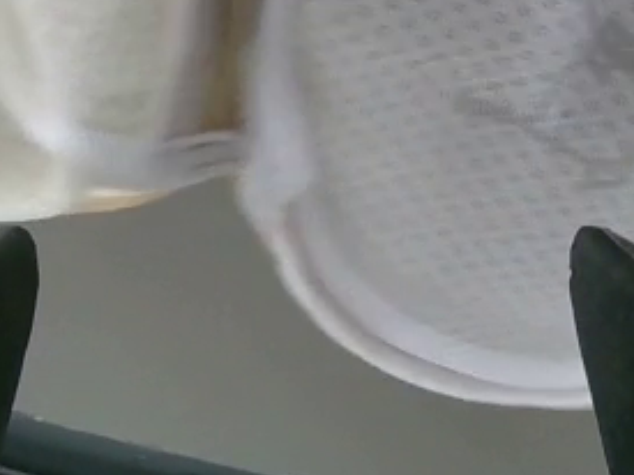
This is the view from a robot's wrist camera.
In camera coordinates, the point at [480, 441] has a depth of 25.4 centimetres.
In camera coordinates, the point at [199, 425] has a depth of 27.9 centimetres.
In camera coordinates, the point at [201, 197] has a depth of 24.6 centimetres.
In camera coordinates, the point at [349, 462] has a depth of 26.9 centimetres.
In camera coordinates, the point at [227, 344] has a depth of 26.4 centimetres.
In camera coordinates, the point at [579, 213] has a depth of 19.9 centimetres.
